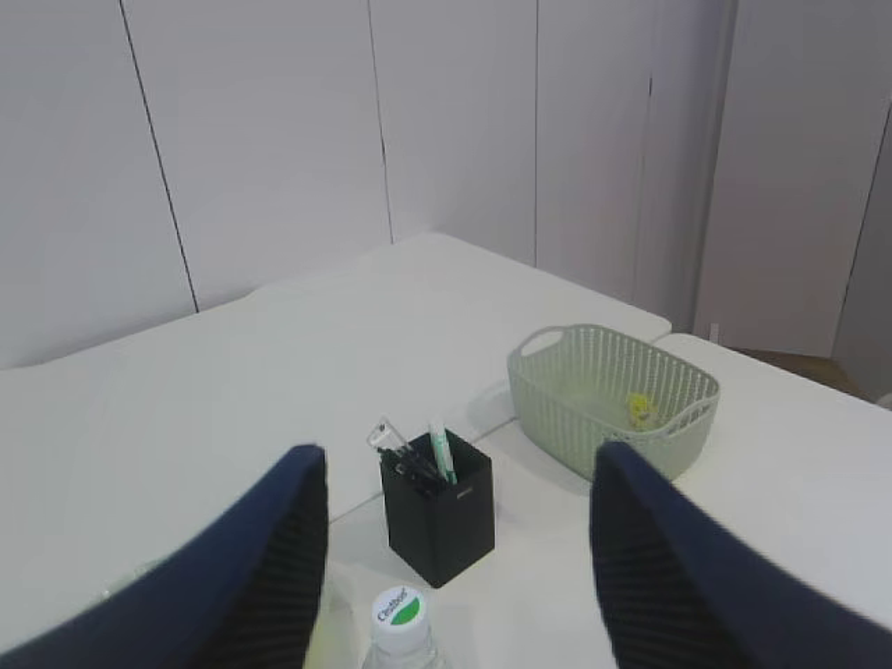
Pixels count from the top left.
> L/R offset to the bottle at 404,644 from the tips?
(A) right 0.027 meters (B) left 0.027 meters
B
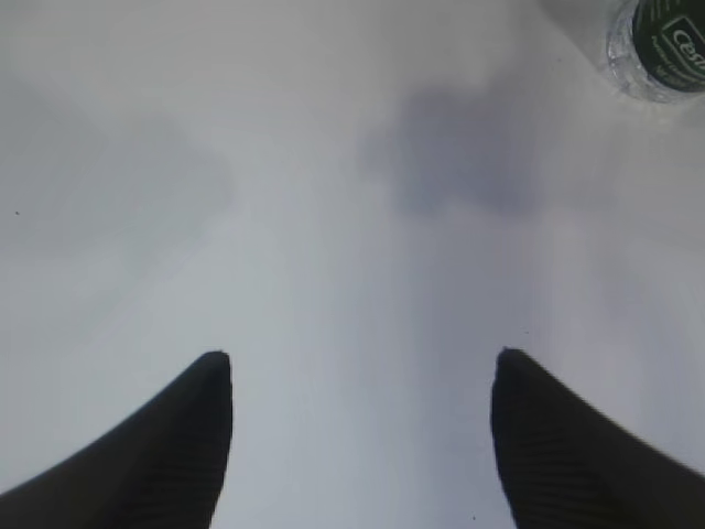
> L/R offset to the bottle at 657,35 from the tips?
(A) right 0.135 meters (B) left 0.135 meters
A
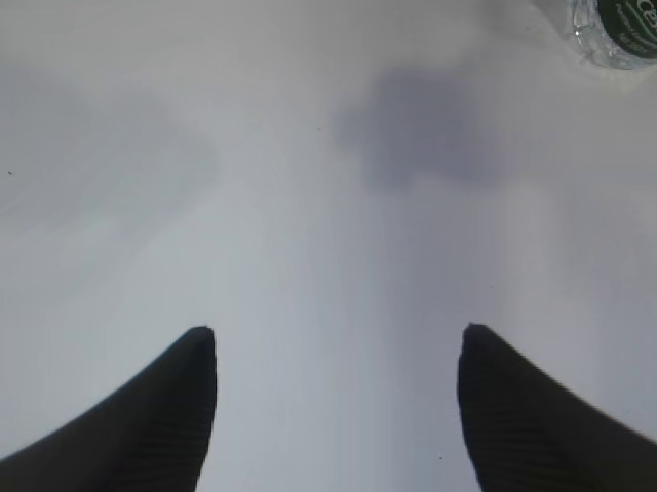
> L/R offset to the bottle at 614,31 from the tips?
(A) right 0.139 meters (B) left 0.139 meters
A
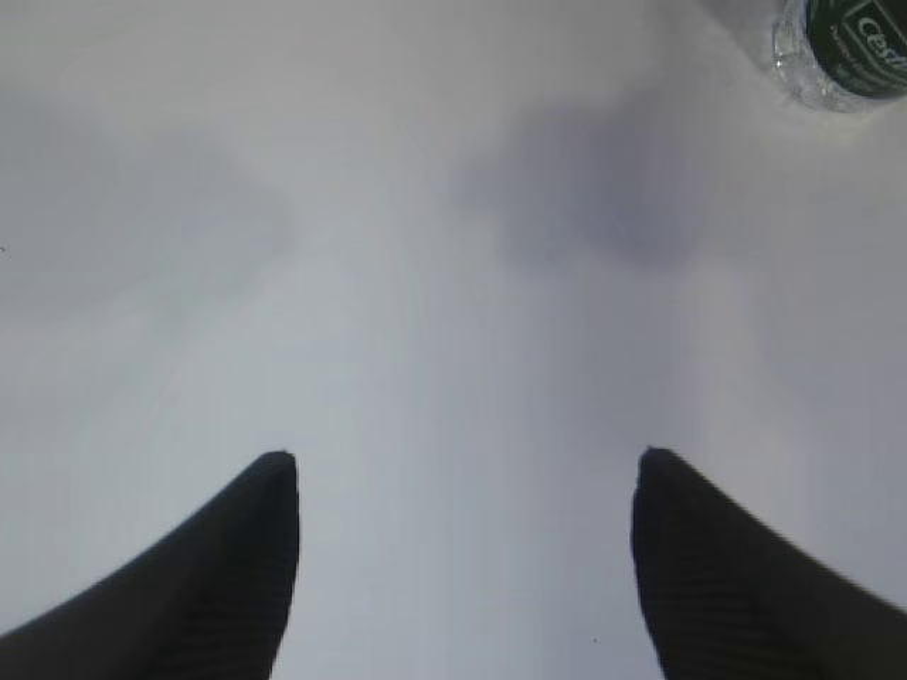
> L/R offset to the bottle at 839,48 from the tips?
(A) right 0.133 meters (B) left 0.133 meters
A
